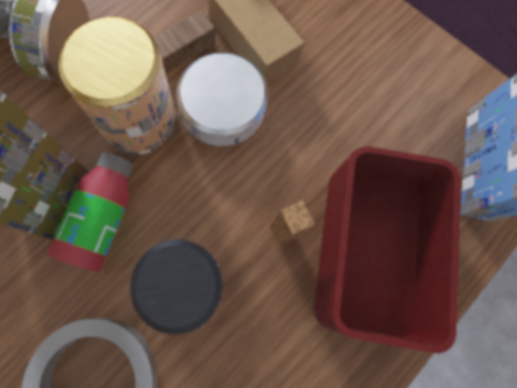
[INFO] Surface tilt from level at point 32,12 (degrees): 13
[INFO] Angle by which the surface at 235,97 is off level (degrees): 0
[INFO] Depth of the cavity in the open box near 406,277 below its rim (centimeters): 6
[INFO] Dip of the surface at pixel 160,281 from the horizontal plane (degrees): 0
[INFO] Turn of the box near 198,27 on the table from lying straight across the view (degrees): 36
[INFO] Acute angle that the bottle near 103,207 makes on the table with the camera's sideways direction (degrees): 73
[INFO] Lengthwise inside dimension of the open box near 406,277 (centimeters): 14
